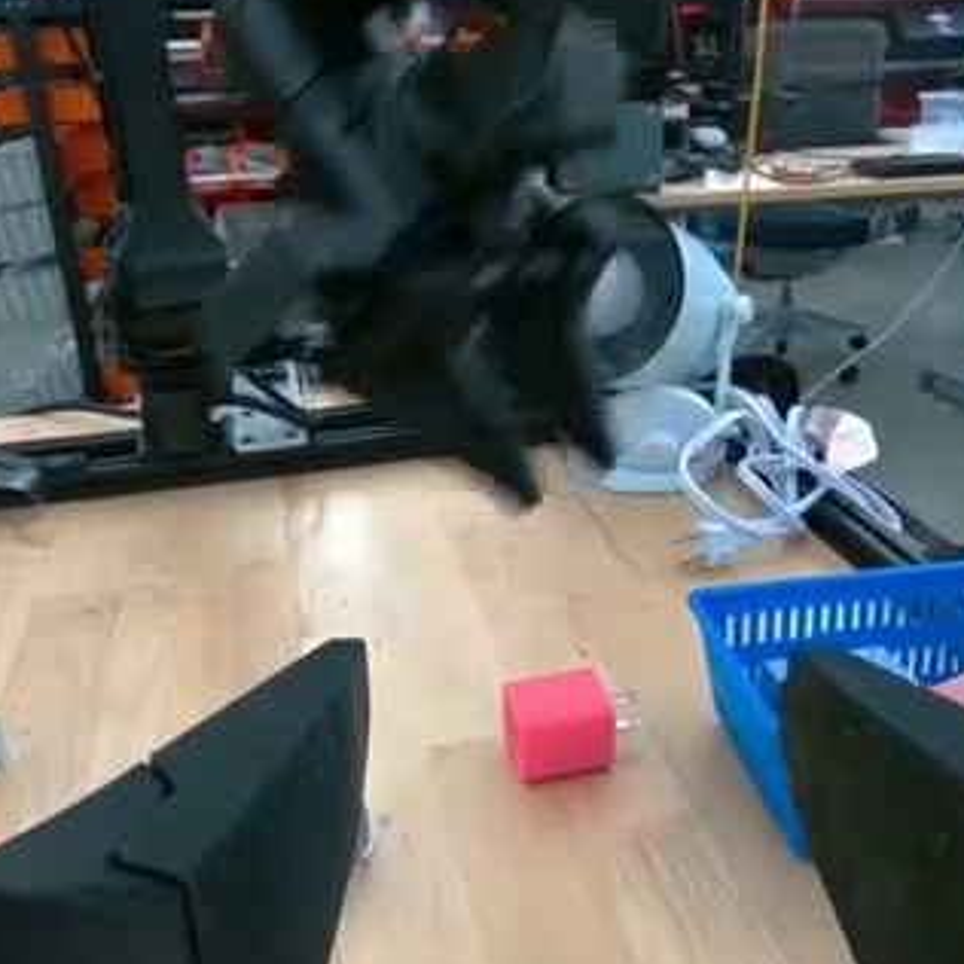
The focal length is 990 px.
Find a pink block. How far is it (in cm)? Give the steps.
Pixel: (562, 721)
Edges: (504, 735), (615, 713)
Size in the image = √((615 − 504)² + (735 − 713)²) = 113 px
True size ≈ 4.4 cm
Depth = focal length × true size / size in the image = 990 × 4.4 / 113 = 38.5 cm
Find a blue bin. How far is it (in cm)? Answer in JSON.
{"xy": [962, 614], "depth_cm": 43.5}
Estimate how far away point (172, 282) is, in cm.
59.6
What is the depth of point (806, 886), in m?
0.345
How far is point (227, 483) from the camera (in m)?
0.676
